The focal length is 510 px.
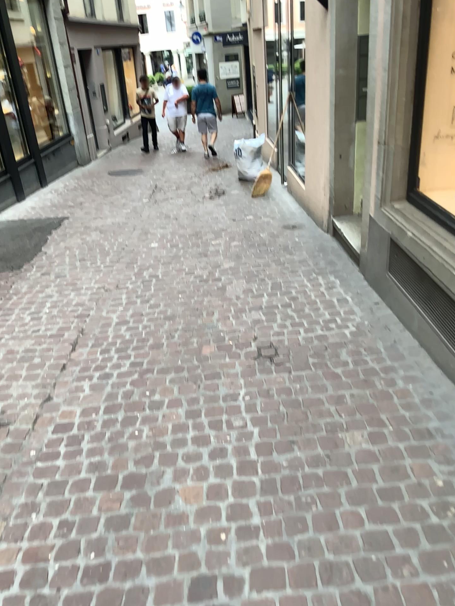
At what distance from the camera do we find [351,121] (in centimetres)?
446

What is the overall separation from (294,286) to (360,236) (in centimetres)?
68

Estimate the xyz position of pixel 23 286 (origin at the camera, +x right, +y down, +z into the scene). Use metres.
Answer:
(-1.74, -0.14, 4.30)

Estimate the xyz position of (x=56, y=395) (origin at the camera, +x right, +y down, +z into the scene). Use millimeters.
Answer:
(-937, 506, 2774)

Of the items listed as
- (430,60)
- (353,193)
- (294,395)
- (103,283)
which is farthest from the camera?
(353,193)

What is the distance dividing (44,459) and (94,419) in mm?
315

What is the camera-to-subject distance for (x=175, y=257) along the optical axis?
465cm

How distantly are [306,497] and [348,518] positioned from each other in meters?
0.18

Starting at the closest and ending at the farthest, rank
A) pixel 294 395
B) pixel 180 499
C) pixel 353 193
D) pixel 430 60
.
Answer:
pixel 180 499, pixel 294 395, pixel 430 60, pixel 353 193

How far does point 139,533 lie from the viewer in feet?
6.13

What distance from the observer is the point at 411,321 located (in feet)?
10.1

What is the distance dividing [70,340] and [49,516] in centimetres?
151

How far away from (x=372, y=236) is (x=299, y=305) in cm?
71

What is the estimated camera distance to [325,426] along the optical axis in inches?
91.2

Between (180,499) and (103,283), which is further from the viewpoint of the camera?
(103,283)

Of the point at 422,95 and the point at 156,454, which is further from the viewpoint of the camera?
the point at 422,95

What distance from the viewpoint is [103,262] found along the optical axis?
185 inches

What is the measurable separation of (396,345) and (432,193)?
3.45 ft

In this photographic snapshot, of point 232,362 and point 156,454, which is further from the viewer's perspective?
point 232,362

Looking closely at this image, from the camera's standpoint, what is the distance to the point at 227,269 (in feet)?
14.0

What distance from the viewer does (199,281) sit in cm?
407

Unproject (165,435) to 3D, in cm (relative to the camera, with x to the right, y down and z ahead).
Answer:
(-29, 62, 237)

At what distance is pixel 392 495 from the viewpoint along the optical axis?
6.23 feet
